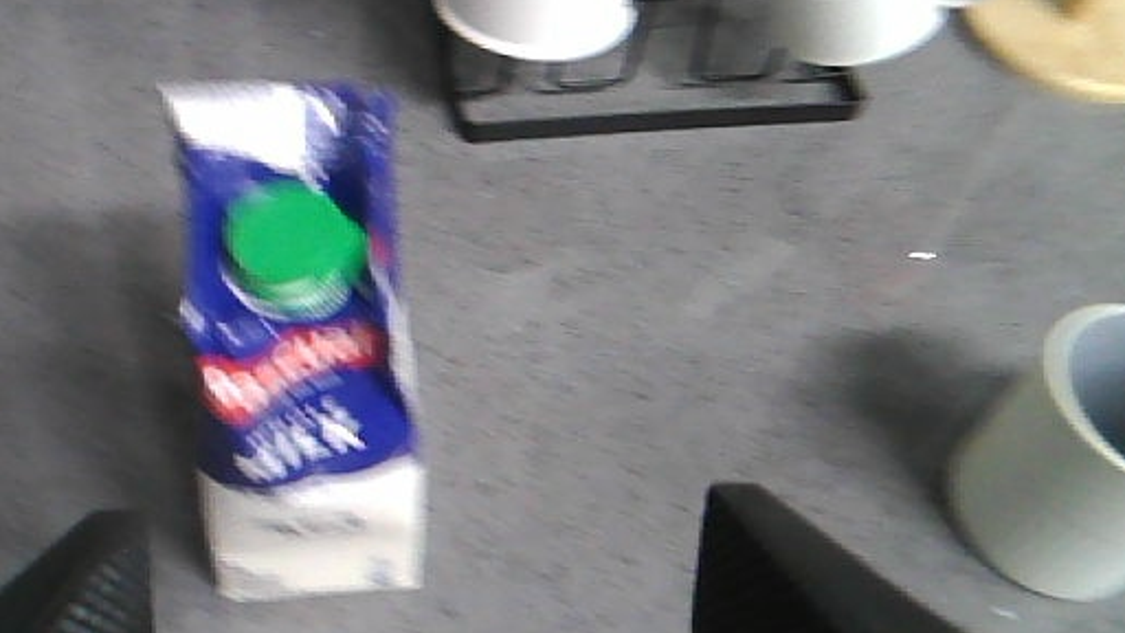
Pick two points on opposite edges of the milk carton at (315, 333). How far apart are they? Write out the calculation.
Real size ≈ 5.9 cm
Endpoints: (192, 344), (407, 326)
Size in the image = √((407 - 192)² + (344 - 326)²) = 216 px
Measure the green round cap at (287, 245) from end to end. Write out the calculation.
Real size ≈ 3.8 cm
Endpoints: (230, 216), (355, 279)
Size in the image = √((355 - 230)² + (279 - 216)²) = 140 px
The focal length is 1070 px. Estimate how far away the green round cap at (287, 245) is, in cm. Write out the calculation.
Distance from the camera = focal length × real size / size in the image = 1070 × 3.8 / 140 = 29.0 cm
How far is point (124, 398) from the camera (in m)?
0.471
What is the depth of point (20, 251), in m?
0.515
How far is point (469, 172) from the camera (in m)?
0.567
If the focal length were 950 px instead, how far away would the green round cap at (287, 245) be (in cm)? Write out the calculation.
Distance from the camera = focal length × real size / size in the image = 950 × 3.8 / 140 = 25.8 cm
